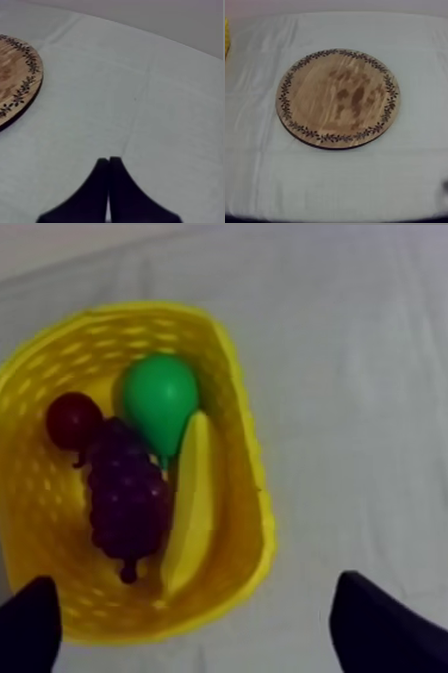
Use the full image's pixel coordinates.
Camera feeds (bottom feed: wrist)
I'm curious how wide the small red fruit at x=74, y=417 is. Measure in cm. 4.8
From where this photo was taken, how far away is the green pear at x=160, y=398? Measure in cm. 34.9
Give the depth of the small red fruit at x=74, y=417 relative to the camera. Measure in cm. 37.3
